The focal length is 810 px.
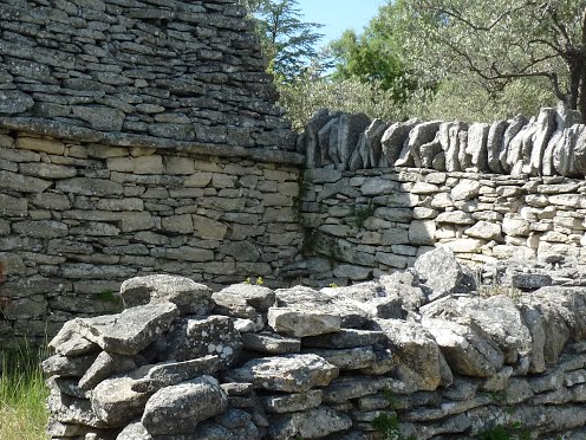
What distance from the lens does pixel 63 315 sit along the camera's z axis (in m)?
7.25

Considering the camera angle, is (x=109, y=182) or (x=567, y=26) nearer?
(x=109, y=182)

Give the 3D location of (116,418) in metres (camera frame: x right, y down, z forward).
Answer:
(-0.71, 0.79, 3.21)

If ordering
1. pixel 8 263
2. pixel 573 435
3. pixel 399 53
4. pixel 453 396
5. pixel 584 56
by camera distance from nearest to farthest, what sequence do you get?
pixel 453 396
pixel 573 435
pixel 8 263
pixel 584 56
pixel 399 53

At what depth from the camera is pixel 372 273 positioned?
850 centimetres

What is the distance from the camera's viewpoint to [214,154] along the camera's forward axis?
8309 mm

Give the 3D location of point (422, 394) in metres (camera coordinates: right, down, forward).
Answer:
(0.61, 0.84, 4.07)

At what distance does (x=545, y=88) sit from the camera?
663 inches

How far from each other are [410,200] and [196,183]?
2.12 meters

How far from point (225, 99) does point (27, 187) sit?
2.55m

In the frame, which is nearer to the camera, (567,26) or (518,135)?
(518,135)

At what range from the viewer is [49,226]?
280 inches

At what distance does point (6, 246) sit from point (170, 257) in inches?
68.1

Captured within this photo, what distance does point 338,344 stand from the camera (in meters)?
3.84

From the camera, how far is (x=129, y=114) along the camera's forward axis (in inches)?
305

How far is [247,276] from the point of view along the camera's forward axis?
8498mm

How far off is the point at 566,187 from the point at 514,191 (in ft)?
1.50

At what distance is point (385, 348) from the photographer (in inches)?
158

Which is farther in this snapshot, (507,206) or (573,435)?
(507,206)

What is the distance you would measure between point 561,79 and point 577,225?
1028cm

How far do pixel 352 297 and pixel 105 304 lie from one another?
3.05 metres

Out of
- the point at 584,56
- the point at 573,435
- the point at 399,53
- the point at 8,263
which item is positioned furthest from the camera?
the point at 399,53

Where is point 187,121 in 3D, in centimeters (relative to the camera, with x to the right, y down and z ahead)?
(-107, -99, 810)
